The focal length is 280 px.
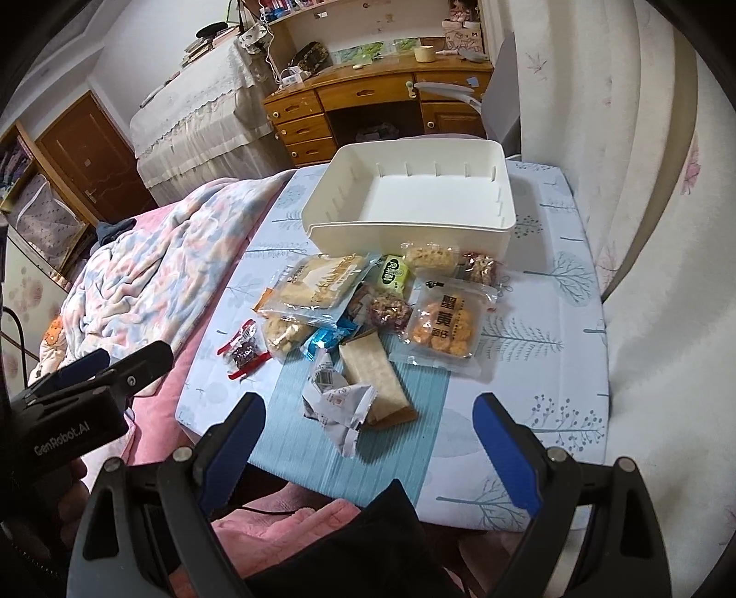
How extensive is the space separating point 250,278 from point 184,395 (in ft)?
0.829

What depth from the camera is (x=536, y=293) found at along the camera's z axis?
34.9cm

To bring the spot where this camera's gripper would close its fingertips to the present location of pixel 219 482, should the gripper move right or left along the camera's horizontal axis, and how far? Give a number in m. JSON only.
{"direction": "left", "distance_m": 0.050}

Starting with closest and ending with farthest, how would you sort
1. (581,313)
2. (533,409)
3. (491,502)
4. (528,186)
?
(491,502)
(533,409)
(581,313)
(528,186)

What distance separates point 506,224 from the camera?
0.359 meters

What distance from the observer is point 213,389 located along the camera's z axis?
0.404 meters

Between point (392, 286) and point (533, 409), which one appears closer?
point (533, 409)

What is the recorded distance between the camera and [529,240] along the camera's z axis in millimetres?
391

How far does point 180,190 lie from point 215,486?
2.434 metres

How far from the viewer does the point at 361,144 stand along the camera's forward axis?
48.5 cm

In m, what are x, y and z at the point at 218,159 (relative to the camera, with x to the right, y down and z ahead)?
(-0.974, -1.013, 1.419)

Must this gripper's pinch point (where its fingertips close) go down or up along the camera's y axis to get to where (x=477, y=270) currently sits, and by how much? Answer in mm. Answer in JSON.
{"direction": "up", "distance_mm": 99}

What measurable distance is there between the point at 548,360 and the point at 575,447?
11.9cm

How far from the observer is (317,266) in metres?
0.406

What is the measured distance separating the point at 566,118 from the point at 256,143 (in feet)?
5.132

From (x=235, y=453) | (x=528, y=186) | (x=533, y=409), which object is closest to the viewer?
(x=235, y=453)

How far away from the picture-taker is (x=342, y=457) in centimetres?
31.3

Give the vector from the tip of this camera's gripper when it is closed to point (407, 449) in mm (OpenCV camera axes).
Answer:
(43, 117, 172)

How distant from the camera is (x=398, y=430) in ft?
1.032

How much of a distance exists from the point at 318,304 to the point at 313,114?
135.1cm

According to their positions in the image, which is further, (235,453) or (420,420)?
(420,420)

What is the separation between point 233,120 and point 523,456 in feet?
5.818

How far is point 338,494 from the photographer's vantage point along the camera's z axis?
29.1 cm

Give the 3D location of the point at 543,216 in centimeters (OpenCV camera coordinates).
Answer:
(30.7, -17.8, 40.6)

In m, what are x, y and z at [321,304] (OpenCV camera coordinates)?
(-0.060, -0.016, 0.345)

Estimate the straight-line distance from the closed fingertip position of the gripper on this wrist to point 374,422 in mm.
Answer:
203

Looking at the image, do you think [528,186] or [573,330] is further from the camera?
[528,186]
